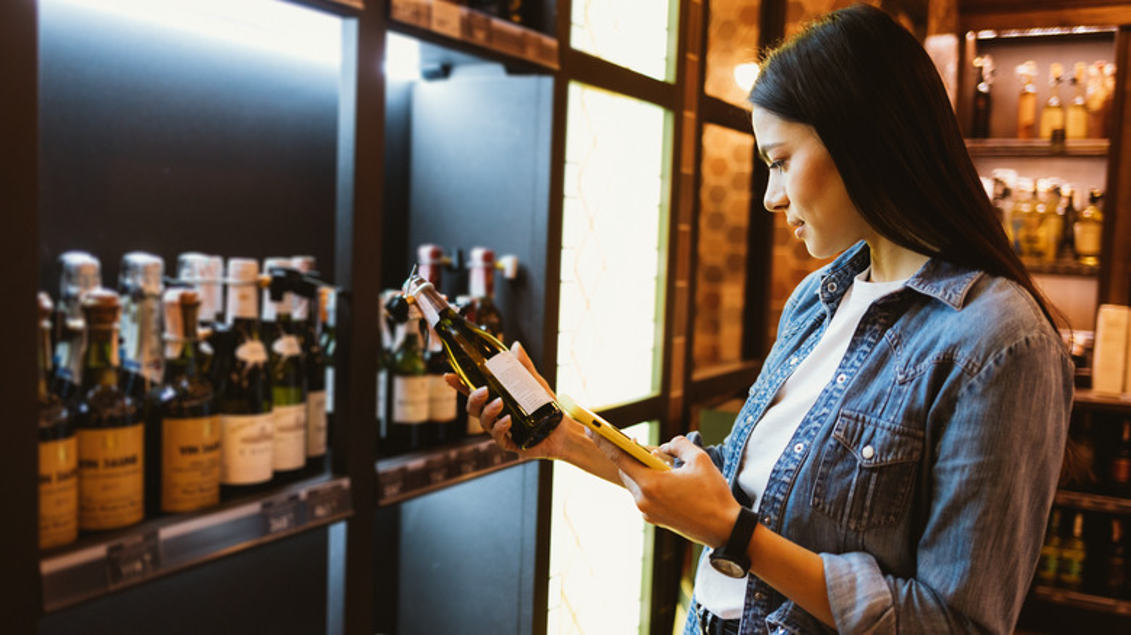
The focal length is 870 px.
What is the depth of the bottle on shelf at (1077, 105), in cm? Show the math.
Opposite edges: (1077, 63), (1076, 139)
Actual size ≈ 36.1 cm
Size in the image = √((1077 − 1076)² + (139 − 63)²) = 76 px
Depth = focal length × actual size ÷ size in the image = 870 × 36.1 ÷ 76 = 413.2 cm
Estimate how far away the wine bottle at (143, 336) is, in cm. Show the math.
Opposite edges: (140, 251), (140, 400)
Actual size ≈ 23.4 cm
Size in the image = 400 − 251 = 149 px
Depth = focal length × actual size ÷ size in the image = 870 × 23.4 ÷ 149 = 136.6 cm
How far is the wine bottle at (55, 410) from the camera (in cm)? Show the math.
Opposite edges: (49, 297), (47, 549)
Actual size ≈ 33.6 cm
Size in the image = √((49 − 47)² + (549 − 297)²) = 252 px
Depth = focal length × actual size ÷ size in the image = 870 × 33.6 ÷ 252 = 116.0 cm
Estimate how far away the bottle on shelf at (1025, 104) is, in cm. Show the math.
Opposite edges: (1026, 61), (1026, 139)
Actual size ≈ 37.7 cm
Size in the image = 139 − 61 = 78 px
Depth = focal length × actual size ÷ size in the image = 870 × 37.7 ÷ 78 = 420.5 cm
